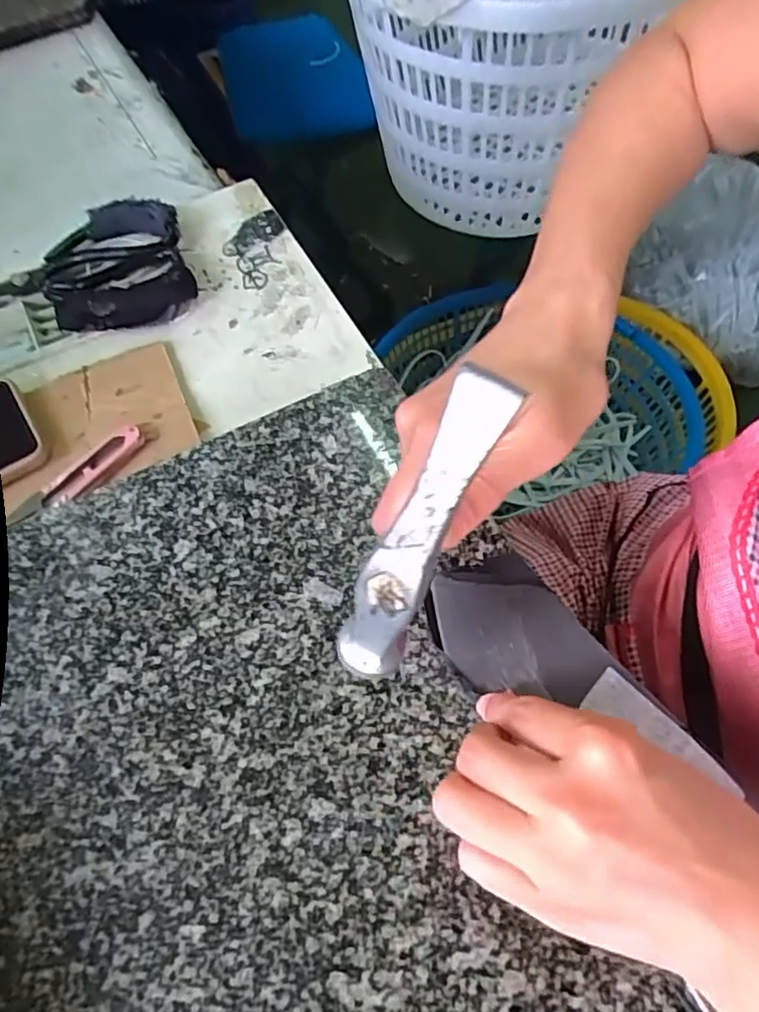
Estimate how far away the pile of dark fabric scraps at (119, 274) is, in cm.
47.3
